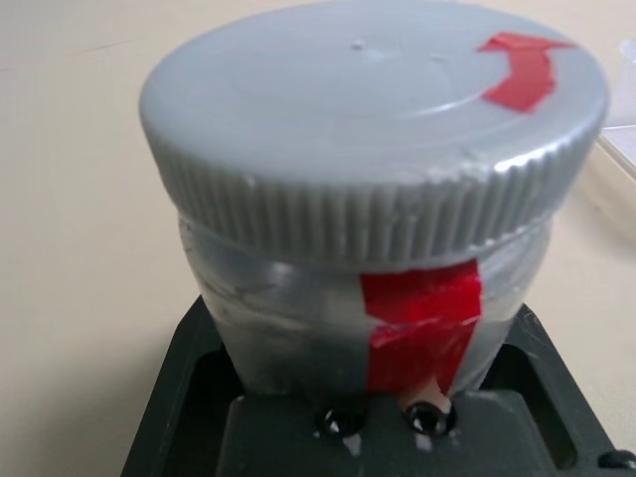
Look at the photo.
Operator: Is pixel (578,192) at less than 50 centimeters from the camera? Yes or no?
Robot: yes
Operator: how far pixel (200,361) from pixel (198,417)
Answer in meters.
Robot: 0.011 meters
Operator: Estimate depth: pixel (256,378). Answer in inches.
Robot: 2.9 inches
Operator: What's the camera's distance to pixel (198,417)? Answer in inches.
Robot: 3.0 inches
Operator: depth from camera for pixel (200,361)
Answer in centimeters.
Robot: 8.0 centimeters
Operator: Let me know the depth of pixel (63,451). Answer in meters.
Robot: 0.129 meters
